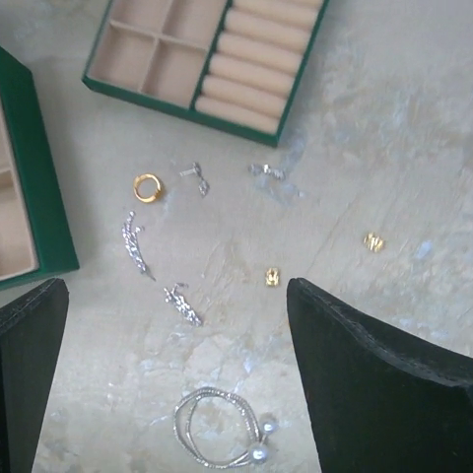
<question>How far laterally do the gripper fingers have to travel to be aligned with the green box at column 159, row 33? (Unit: mm) No need to be exact.</question>
<answer>15 millimeters to the left.</answer>
<question>How far would my fingertips travel in a straight line to get to the jewelry at column 254, row 455? (Unit: mm) No need to be exact.</question>
<answer>228 millimeters.</answer>
<question>What is the depth gap between the gripper fingertips and the green box at column 159, row 33, along the approach direction only? (Unit: mm) No need to be exact.</question>
<answer>248 millimeters.</answer>
